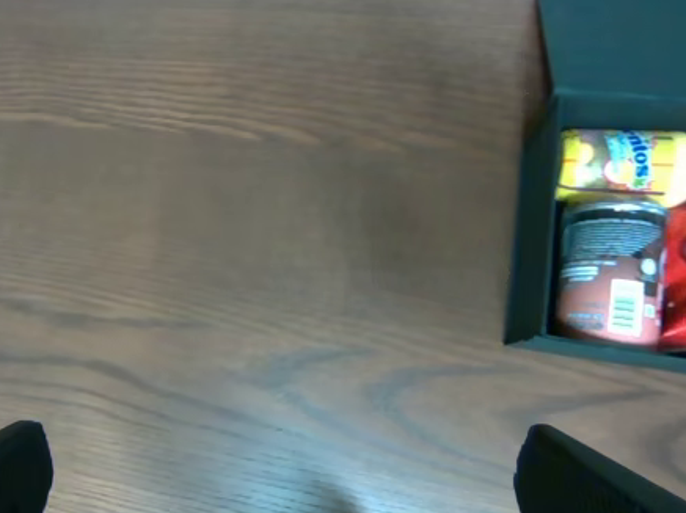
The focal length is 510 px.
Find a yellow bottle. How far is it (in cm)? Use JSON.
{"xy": [622, 162], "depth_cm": 36.7}
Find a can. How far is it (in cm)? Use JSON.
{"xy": [614, 229], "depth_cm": 34.8}
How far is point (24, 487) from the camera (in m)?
0.09
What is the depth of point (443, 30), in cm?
47.9
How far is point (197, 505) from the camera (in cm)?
42.3
